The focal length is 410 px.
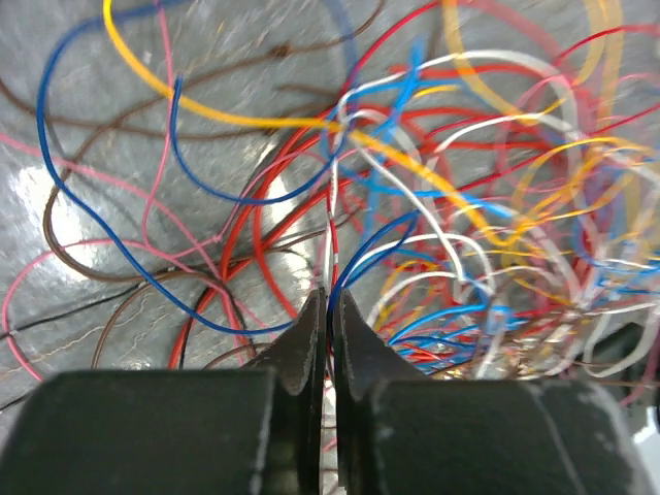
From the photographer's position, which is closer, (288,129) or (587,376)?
(288,129)

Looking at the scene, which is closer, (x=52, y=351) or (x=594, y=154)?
(x=52, y=351)

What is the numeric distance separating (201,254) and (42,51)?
89 mm

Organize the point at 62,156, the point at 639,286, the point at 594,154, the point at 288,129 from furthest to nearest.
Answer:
the point at 639,286 → the point at 594,154 → the point at 288,129 → the point at 62,156

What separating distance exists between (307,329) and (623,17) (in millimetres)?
281

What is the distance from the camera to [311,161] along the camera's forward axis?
0.183 metres

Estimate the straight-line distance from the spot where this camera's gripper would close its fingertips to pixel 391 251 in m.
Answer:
0.068

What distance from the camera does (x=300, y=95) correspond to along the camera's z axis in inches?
6.87

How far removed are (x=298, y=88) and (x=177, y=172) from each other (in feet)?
0.204

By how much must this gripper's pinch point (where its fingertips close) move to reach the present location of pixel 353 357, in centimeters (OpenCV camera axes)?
(0.5, 0.4, -6.5)

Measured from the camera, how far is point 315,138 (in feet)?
0.595

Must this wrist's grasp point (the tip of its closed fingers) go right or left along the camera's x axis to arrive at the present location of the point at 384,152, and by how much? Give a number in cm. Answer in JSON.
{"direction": "right", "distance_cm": 2.5}

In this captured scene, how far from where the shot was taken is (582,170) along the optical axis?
10.16 inches

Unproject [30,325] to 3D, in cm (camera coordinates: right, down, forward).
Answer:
(-11.7, 2.9, 15.3)

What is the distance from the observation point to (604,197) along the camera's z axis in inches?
10.67

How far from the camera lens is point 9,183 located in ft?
0.461

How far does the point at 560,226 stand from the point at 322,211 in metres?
0.166

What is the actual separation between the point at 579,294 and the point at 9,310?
31.7cm

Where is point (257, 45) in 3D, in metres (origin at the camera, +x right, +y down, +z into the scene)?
(-0.032, -0.082, 0.163)

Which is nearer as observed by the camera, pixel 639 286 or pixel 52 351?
pixel 52 351

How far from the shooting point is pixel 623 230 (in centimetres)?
28.5

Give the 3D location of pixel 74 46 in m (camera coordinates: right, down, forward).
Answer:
(-0.091, -0.070, 0.139)

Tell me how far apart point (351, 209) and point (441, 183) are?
0.179ft

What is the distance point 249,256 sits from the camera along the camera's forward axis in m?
0.181

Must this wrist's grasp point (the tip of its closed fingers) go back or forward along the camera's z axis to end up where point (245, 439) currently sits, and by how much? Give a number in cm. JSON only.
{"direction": "back", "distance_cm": 11.7}

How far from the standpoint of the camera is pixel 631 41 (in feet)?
0.825

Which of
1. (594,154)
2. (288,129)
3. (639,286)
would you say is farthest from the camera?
(639,286)
